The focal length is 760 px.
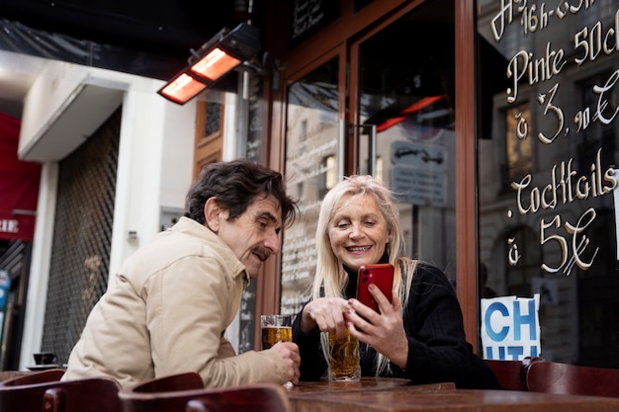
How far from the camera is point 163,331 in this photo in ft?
5.53

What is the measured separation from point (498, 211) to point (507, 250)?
0.23 metres

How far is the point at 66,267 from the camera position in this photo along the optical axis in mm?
7969

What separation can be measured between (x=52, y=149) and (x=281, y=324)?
6.79 meters

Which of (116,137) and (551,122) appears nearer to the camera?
(551,122)

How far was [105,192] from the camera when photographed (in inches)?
286

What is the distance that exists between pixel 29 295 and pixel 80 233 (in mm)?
1349

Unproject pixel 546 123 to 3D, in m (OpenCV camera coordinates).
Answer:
(1.01, -0.35, 3.21)

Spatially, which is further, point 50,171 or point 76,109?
point 50,171

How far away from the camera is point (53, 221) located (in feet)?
28.3

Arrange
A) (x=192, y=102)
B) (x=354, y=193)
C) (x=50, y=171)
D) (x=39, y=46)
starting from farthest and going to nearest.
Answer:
(x=50, y=171) > (x=192, y=102) > (x=39, y=46) > (x=354, y=193)

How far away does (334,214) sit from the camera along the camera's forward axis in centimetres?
268

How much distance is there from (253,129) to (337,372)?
3.41 meters

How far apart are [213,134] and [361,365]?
12.4 ft

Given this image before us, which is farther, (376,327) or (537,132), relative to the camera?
(537,132)

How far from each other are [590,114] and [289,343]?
167 cm

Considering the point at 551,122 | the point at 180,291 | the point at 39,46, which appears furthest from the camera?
the point at 39,46

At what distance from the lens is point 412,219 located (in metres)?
7.26

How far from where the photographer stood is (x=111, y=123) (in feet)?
24.4

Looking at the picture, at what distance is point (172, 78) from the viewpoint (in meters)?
4.64

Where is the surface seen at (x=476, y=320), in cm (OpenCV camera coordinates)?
(72, 50, 329)

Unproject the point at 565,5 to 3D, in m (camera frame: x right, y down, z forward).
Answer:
(1.06, -0.83, 3.13)

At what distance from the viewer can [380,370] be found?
237 centimetres
